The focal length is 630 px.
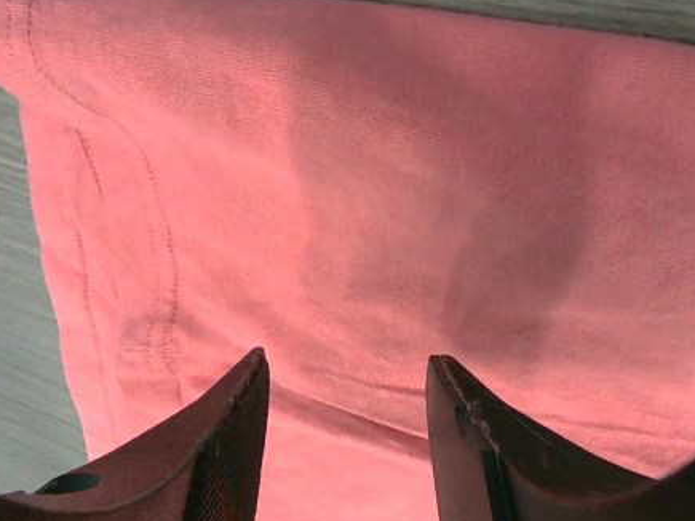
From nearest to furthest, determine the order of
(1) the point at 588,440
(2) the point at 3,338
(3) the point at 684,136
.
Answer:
(3) the point at 684,136, (1) the point at 588,440, (2) the point at 3,338

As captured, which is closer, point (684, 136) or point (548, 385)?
point (684, 136)

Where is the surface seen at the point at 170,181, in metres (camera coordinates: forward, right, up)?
(0.177, -0.049, 0.022)

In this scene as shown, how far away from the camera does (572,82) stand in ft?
0.395

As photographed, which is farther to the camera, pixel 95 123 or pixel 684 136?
pixel 95 123

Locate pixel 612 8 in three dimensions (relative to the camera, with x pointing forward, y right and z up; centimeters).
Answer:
(11.7, 5.0, 4.7)

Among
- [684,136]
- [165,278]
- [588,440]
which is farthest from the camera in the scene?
[165,278]

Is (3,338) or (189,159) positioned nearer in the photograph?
(189,159)

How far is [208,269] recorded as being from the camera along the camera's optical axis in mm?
190

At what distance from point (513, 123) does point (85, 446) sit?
0.847 feet

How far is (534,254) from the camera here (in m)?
0.141

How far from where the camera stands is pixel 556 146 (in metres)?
0.127

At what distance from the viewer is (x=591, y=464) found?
0.079 metres

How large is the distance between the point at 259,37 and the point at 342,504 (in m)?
0.166

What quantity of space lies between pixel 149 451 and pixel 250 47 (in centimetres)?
8.6

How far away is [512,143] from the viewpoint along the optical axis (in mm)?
129

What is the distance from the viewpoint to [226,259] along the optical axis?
186mm

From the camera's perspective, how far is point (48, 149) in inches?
7.70

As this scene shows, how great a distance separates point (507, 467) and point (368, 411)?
0.118 m

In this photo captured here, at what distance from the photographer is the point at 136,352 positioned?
21.7 centimetres

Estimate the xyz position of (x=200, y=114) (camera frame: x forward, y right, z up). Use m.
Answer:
(0.146, -0.034, 0.033)

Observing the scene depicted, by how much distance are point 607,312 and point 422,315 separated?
47 mm

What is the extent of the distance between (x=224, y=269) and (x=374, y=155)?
68 millimetres
